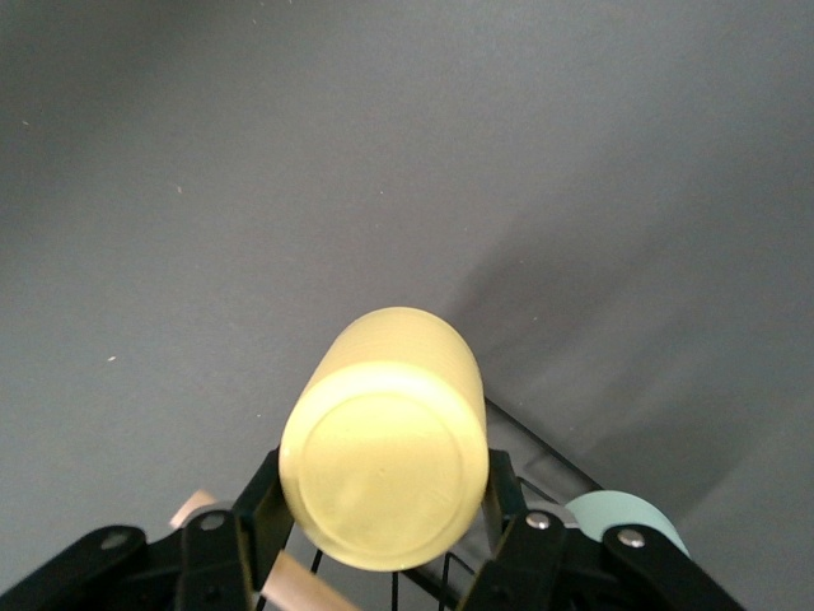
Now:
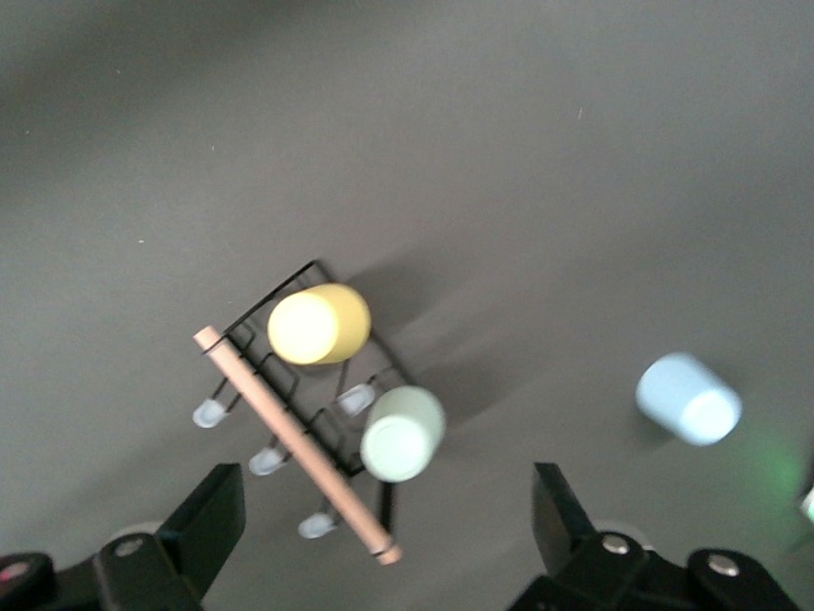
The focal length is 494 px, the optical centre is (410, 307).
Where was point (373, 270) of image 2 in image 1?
[470, 305]
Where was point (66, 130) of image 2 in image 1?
out of view
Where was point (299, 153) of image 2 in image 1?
[310, 157]
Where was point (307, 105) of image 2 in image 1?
[303, 81]
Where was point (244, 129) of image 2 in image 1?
[221, 146]
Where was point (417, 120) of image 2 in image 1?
[477, 51]
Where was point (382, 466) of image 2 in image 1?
out of view
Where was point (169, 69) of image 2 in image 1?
[96, 94]
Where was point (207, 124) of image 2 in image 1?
[167, 156]
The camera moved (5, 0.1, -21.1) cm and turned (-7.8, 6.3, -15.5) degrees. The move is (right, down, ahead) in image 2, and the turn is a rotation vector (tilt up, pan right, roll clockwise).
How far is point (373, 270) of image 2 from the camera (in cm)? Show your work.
Same point in image 1: (470, 305)
Lens distortion: small
With the camera's turn undone = (470, 305) rotated by (7.8, -6.3, 15.5) degrees = (424, 247)
Disparity in x = 424 − 373 = 51 px
Pixels from centre = 424 − 410 = 14 px
Depth = (focal length × move right − pixels from centre × move ahead) / disparity = (494 × 5 − 14 × (-21.1)) / 51 = (2470 − (-295.4)) / 51 = 2765.4 / 51 = 54.2 cm
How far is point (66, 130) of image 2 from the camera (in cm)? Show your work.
Same point in image 1: out of view, so can't triangulate
Depth ≈ 49.5 cm
